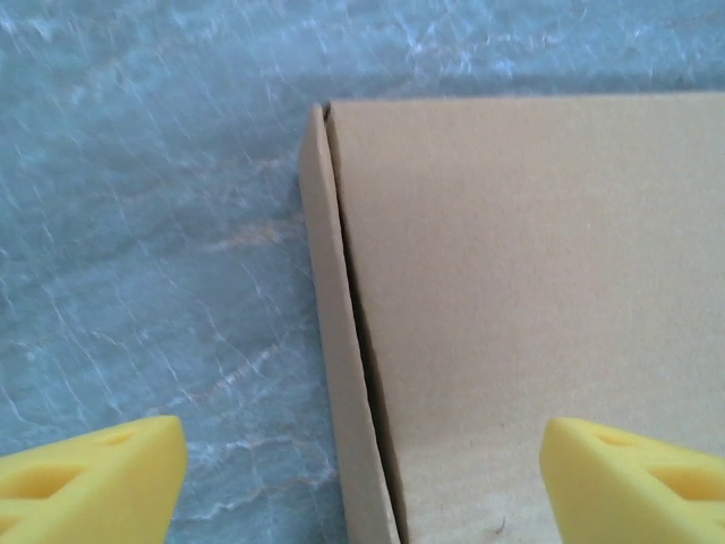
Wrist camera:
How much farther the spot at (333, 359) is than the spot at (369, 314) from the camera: 0.027m.
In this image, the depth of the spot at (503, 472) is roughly 0.140m.
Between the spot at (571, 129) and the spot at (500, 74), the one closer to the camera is the spot at (571, 129).
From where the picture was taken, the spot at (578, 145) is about 0.173m away.
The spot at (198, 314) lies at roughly 0.177m from the camera.
